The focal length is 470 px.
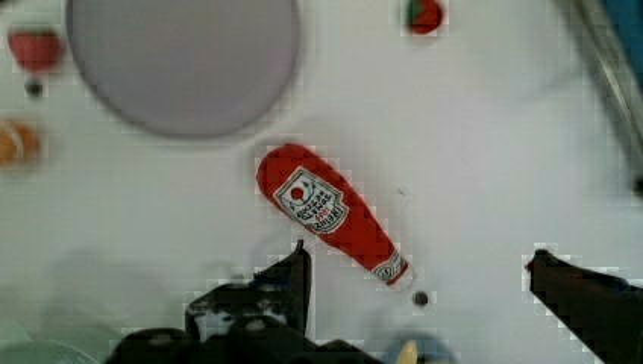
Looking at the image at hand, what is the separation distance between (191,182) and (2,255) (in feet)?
0.745

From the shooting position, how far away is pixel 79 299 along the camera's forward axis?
519 millimetres

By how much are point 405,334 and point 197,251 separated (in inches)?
9.73

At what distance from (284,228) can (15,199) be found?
0.301m

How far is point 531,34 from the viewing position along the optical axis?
54.2cm

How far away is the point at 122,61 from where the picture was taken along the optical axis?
48.7 centimetres

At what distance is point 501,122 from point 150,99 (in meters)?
0.385

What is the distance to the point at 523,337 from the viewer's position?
513 mm

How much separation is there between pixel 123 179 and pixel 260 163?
0.152 meters

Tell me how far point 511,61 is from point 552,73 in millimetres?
49

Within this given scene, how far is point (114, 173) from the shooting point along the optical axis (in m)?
0.520

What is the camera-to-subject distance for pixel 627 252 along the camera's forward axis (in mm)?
521

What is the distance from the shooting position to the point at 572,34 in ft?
1.782

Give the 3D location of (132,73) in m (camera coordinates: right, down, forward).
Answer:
(-0.203, -0.107, 0.488)

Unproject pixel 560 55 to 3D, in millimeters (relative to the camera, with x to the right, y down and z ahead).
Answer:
(267, -140, 542)

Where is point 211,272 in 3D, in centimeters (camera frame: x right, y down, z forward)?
(-13.0, 10.6, 52.1)

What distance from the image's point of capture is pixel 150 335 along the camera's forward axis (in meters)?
0.097

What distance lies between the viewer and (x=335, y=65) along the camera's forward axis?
1.746ft
